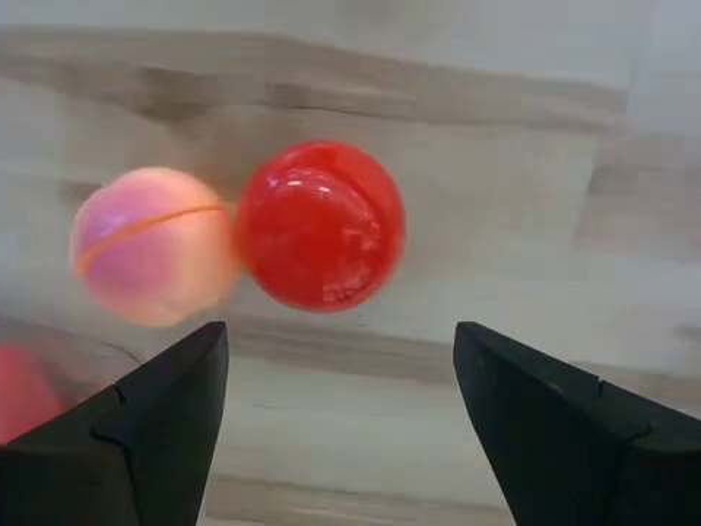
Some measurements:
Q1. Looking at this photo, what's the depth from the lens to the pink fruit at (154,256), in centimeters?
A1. 14.1 cm

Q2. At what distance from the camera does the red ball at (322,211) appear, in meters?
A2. 0.137 m

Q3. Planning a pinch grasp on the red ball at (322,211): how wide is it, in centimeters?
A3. 5.1 cm

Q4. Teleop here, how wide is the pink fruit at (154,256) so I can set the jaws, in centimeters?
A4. 5.0 cm

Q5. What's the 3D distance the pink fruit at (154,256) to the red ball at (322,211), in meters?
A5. 0.051 m

